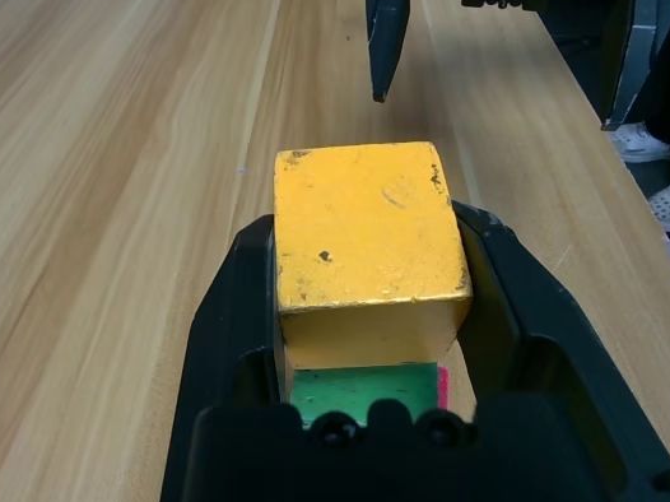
Tell me if the yellow block @ (375,292) would slide into a 0.8 in opening without touching the sides. No
Which would the camera see as farther away: the green block @ (349,389) or the yellow block @ (375,292)? Use a full sentence. Ranking the green block @ (349,389) and the yellow block @ (375,292) by depth, the farther comes out as the green block.
